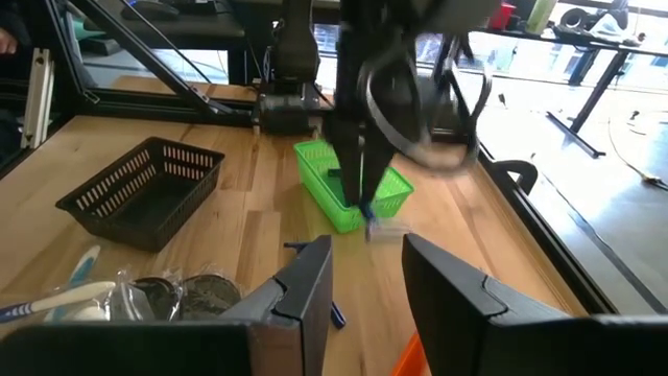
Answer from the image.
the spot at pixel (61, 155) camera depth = 0.486 m
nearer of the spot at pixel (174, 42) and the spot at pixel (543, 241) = the spot at pixel (543, 241)
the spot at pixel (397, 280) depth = 0.393 m
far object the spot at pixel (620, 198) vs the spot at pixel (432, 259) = the spot at pixel (620, 198)
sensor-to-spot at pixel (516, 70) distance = 3.403 m
